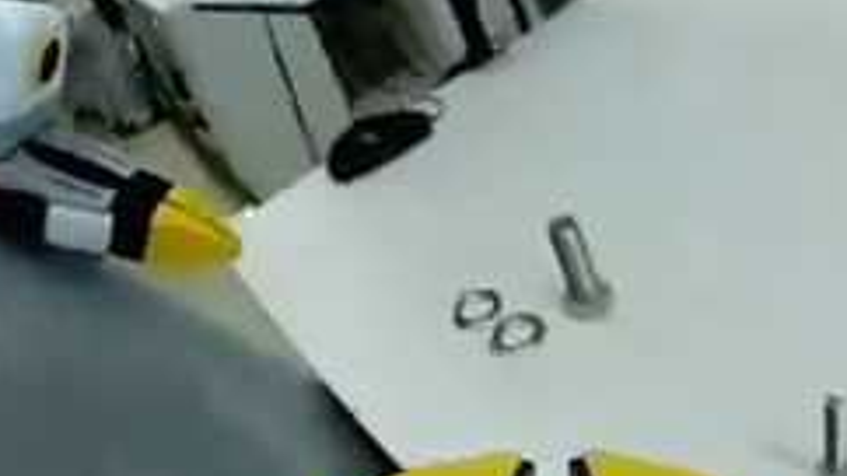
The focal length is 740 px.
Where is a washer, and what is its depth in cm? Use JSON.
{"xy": [477, 306], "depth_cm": 49.8}
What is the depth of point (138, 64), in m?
4.321
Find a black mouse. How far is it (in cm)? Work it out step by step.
Location: (383, 134)
Endpoints: (326, 165), (423, 117)
Size in the image = √((423 - 326)² + (165 - 117)²) = 108 px
Actual size ≈ 10.9 cm
Depth = focal length × actual size / size in the image = 740 × 10.9 / 108 = 74.7 cm
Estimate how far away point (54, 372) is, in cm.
27.5
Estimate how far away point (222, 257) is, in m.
0.354
